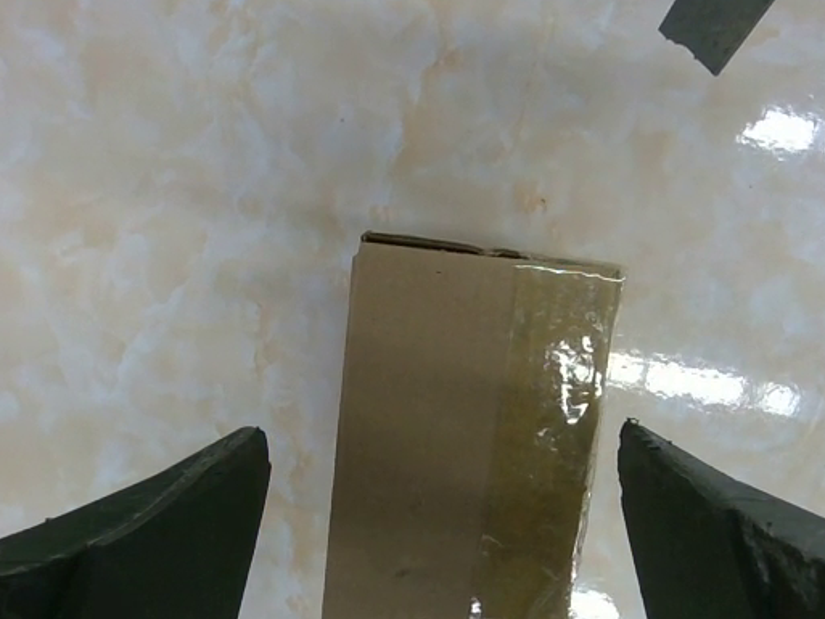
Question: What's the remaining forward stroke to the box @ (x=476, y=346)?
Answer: about 16 millimetres

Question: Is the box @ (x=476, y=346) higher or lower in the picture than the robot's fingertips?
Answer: higher

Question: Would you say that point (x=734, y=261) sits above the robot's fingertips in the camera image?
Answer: yes

